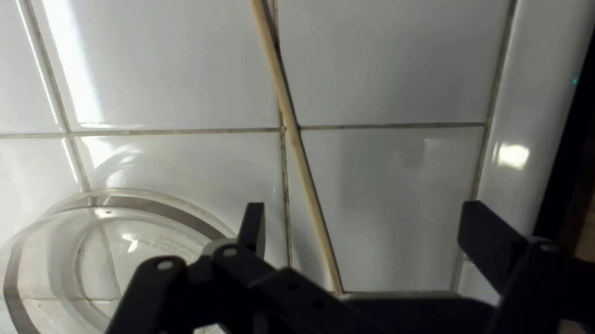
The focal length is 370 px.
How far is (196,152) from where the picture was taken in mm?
191

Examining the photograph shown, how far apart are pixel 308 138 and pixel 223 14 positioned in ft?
0.231

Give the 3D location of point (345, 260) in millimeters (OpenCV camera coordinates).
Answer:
(29, 56, 217)

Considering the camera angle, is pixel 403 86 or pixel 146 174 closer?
pixel 403 86

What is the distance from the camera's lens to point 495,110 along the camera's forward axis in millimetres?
178

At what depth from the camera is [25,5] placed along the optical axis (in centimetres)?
16.5

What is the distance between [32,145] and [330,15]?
0.168 meters

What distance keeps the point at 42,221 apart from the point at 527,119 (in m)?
0.268

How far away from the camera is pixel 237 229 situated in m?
0.210

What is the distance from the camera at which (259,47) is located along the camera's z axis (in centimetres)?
16.9

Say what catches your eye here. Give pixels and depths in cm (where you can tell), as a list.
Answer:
- thin wooden stick [297,146]: 18.8 cm
- glass carafe [108,256]

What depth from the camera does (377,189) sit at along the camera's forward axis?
197mm

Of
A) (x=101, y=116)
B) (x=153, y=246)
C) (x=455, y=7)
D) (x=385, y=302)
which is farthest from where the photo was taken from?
(x=153, y=246)

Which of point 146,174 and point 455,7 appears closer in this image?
point 455,7

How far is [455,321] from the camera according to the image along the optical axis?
0.288 feet

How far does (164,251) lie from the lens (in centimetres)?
21.8

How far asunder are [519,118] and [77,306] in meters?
0.282

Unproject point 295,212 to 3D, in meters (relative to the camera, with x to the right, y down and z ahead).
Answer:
(-0.001, 0.026, 0.205)
